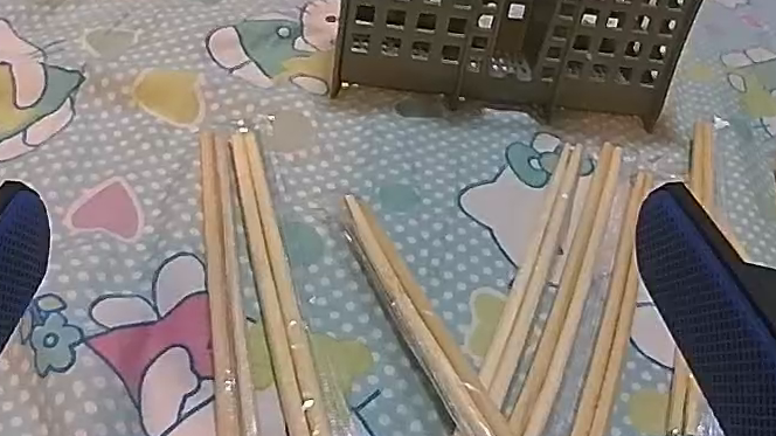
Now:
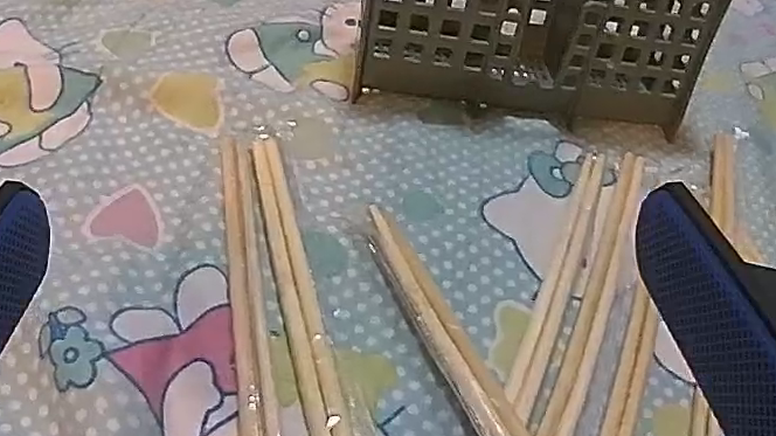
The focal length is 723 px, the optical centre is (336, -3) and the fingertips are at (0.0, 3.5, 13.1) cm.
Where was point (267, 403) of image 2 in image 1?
[242, 387]
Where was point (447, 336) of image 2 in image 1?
[421, 321]
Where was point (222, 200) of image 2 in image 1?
[200, 191]
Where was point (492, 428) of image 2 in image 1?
[466, 411]
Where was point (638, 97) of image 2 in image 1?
[617, 88]
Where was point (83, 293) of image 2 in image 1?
[64, 281]
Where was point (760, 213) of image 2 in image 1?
[740, 200]
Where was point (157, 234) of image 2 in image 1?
[137, 225]
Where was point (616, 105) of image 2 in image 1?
[595, 96]
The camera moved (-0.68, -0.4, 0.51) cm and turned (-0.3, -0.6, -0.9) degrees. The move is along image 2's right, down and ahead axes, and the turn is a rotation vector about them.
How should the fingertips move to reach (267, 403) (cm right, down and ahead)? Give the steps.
In image 1: (242, 387)
Lens distortion: too large to triangulate
Depth by eye ≈ 17.4 cm
Right of the camera ≈ -1.9 cm
Down from the camera ≈ 11.1 cm
Offset = (right, down, depth) - fingertips = (-1.9, 11.1, 17.4) - (0.0, 3.5, 13.1) = (-1.9, 7.6, 4.3) cm
Would the fingertips close on that exact spot? no
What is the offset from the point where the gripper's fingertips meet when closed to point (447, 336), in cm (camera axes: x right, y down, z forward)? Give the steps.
In image 1: (421, 321)
Lens distortion: too large to triangulate
Depth by eye ≈ 20.1 cm
Right of the camera ≈ 3.4 cm
Down from the camera ≈ 10.3 cm
Offset = (right, down, depth) - fingertips = (3.4, 10.3, 20.1) - (0.0, 3.5, 13.1) = (3.4, 6.8, 7.0) cm
Would the fingertips close on that exact spot? no
